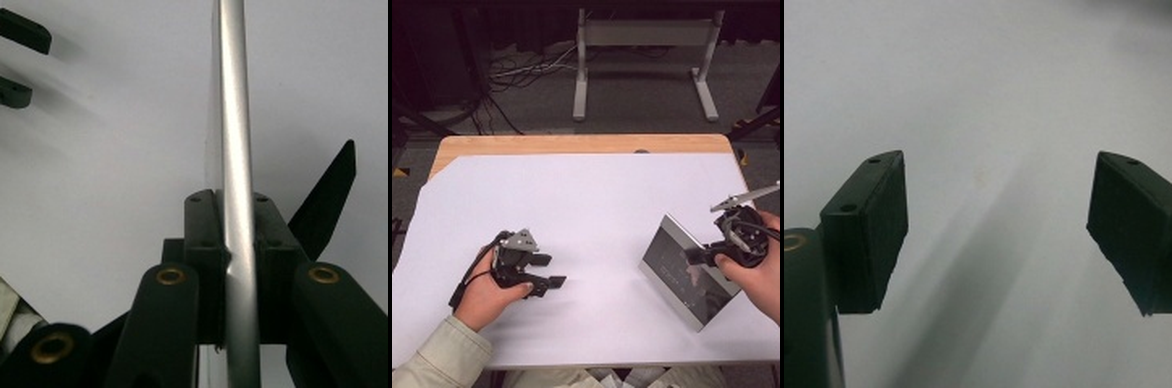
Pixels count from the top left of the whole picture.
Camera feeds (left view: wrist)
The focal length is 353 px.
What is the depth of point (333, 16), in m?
0.283
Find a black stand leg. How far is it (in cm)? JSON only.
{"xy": [322, 197], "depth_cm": 24.8}
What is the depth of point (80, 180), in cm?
29.4
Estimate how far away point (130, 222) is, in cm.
27.5
